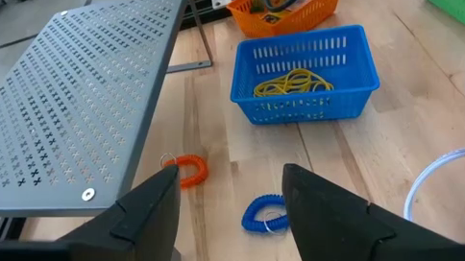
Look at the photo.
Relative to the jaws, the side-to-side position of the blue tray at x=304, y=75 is 11.9 centimeters to the right.
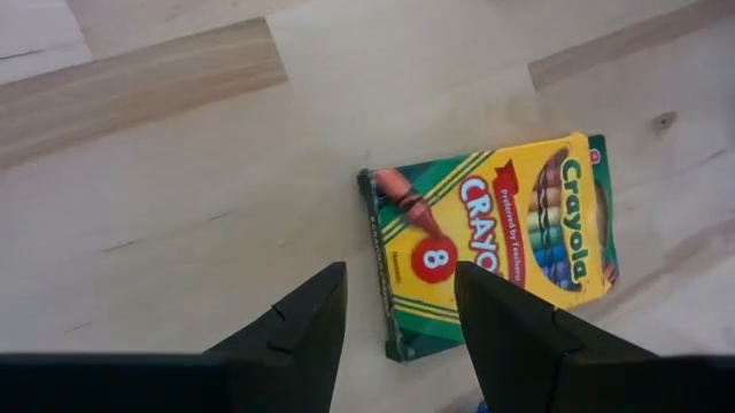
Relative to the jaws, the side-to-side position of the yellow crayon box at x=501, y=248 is 3.9 centimeters to the right.
